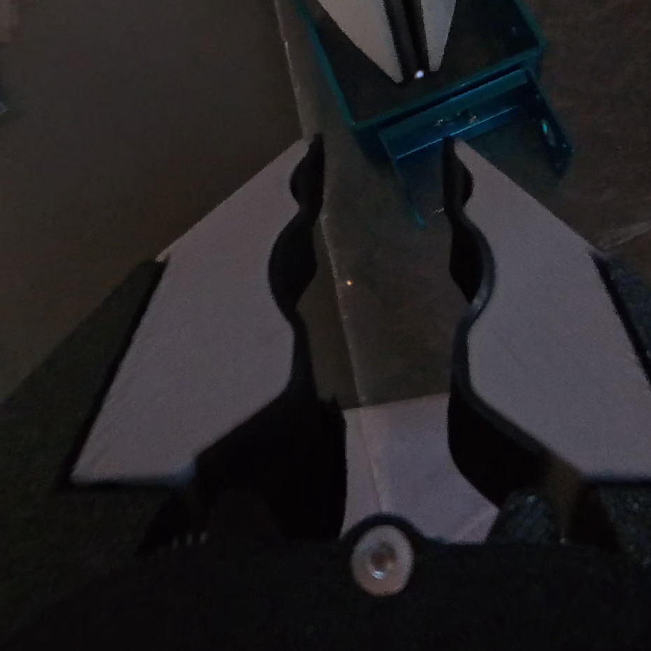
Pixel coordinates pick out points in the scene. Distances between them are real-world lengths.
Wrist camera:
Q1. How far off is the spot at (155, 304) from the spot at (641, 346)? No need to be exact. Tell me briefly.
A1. Approximately 7 centimeters.

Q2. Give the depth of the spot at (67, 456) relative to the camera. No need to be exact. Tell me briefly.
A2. 7 centimeters or so.

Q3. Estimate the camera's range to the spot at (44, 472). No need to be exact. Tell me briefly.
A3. About 7 centimeters from the camera.

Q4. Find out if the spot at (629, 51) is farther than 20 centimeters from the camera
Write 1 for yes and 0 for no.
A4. 0

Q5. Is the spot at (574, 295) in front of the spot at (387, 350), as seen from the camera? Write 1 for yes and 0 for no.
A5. 1

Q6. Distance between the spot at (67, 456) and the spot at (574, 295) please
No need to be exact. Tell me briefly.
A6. Roughly 7 centimeters.

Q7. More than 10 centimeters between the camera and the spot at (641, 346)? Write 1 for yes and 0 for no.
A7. 0

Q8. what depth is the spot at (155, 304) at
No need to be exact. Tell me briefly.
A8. 9 centimeters.

